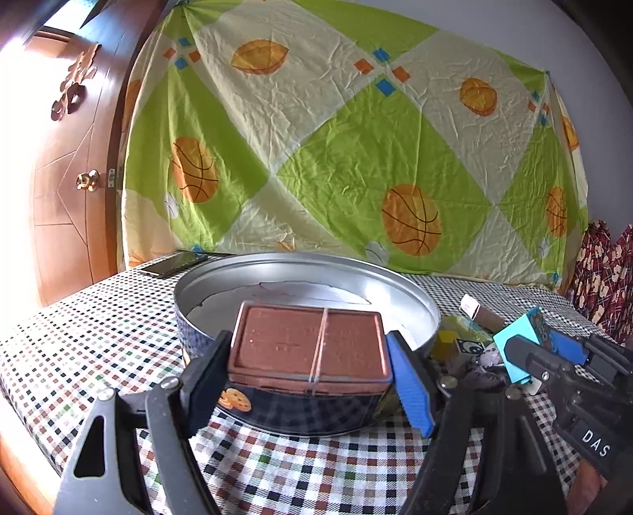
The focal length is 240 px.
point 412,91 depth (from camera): 40.4 centimeters
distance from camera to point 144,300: 29.2 centimeters
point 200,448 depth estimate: 11.1 centimeters
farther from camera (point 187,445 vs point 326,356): point 326,356
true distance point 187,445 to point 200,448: 9.7 centimeters
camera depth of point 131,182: 46.9 centimeters
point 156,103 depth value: 42.3 centimeters
